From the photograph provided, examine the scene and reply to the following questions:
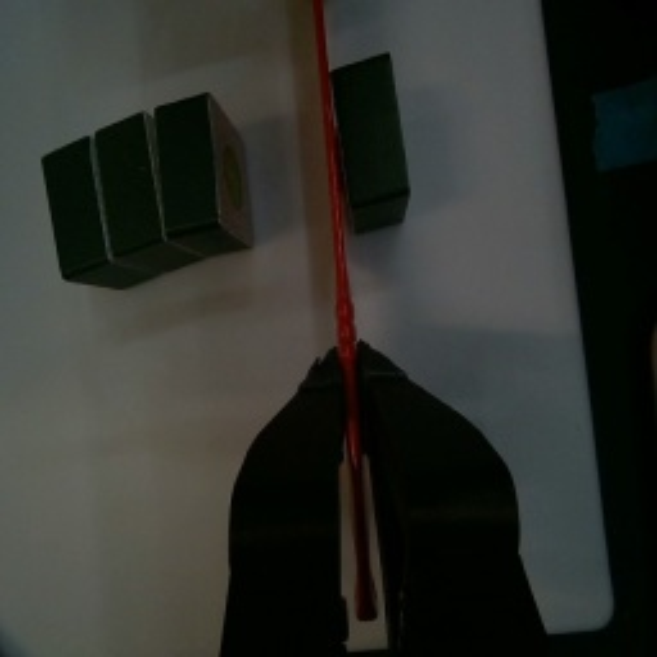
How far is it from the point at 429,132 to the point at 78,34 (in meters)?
0.169

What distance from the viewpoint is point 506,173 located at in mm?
167

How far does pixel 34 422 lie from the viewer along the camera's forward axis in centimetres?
19.5

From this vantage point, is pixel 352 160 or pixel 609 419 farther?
pixel 609 419

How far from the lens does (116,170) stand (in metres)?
0.143

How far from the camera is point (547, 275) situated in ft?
0.544

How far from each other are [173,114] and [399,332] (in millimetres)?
108

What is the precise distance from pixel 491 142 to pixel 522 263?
0.040 metres

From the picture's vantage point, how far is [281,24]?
178 millimetres

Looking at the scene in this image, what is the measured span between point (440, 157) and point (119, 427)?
173 mm

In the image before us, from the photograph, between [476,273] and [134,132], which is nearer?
[134,132]

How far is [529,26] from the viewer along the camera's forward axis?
0.165 m

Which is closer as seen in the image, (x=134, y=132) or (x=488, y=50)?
(x=134, y=132)

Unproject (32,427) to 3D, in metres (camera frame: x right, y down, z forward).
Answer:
(-0.147, 0.036, 0.195)

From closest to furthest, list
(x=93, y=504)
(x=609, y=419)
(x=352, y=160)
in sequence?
(x=352, y=160)
(x=609, y=419)
(x=93, y=504)

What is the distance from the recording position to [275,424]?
0.306 ft

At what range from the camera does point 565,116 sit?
163mm

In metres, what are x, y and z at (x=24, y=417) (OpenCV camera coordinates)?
(-0.151, 0.032, 0.195)

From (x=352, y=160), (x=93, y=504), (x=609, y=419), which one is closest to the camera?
(x=352, y=160)

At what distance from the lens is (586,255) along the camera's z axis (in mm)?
162

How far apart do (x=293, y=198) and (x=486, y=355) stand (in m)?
0.097

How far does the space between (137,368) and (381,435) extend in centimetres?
14.1

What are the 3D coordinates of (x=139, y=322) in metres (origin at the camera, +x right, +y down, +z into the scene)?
(-0.090, -0.003, 0.188)
